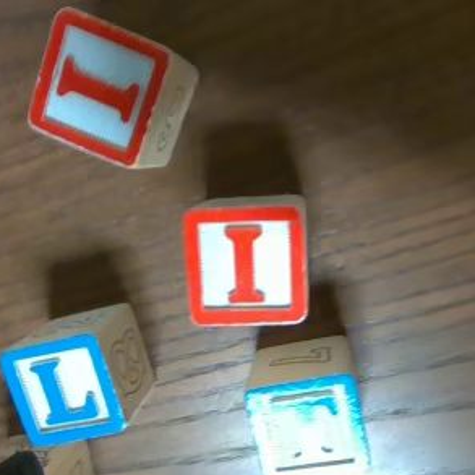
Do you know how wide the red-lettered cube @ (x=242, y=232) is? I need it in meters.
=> I'd estimate 0.030 m.
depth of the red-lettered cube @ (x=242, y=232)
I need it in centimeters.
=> It's 13.0 cm away.
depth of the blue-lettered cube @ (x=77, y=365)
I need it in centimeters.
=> The camera is 14.3 cm from the blue-lettered cube @ (x=77, y=365).
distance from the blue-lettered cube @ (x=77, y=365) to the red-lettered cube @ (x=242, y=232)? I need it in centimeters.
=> Somewhere around 5.9 cm.
